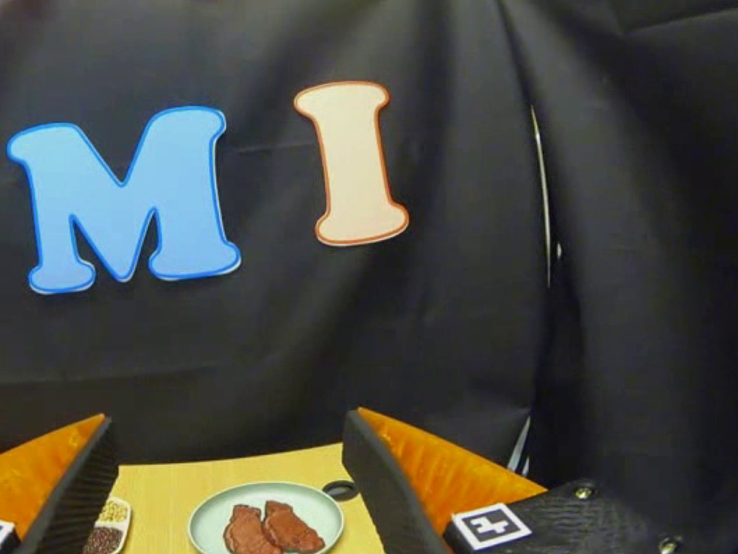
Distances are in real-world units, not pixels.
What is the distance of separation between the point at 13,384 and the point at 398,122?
85.0 centimetres

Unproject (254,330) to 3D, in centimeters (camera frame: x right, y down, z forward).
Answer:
(-18.1, 9.9, 70.1)

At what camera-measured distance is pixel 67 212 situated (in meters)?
0.557

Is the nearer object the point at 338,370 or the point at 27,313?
the point at 27,313

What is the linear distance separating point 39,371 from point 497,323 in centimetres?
82.5

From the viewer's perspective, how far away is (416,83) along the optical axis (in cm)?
75.1

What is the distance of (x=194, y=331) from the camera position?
0.662 meters

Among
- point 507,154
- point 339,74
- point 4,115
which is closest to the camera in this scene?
point 4,115

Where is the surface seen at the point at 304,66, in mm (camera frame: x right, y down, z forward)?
(-89, -402, 675)

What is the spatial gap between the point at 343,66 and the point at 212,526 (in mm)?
848

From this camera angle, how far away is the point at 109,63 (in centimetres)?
54.5

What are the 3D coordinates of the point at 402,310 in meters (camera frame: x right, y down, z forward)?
(0.061, 0.067, 0.793)

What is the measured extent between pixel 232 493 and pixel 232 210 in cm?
49.6

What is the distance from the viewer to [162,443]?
667 mm

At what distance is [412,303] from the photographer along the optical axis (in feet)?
2.621

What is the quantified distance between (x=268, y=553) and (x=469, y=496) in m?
0.514

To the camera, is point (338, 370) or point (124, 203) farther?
point (338, 370)

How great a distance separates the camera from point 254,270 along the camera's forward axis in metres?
0.687

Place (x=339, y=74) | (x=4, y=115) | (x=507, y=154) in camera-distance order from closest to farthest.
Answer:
(x=4, y=115) < (x=339, y=74) < (x=507, y=154)

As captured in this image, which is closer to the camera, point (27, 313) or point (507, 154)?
point (27, 313)

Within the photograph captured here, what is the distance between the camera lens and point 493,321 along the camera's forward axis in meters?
0.840

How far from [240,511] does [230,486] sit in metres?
0.083

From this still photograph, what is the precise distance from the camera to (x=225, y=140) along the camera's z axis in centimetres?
64.1
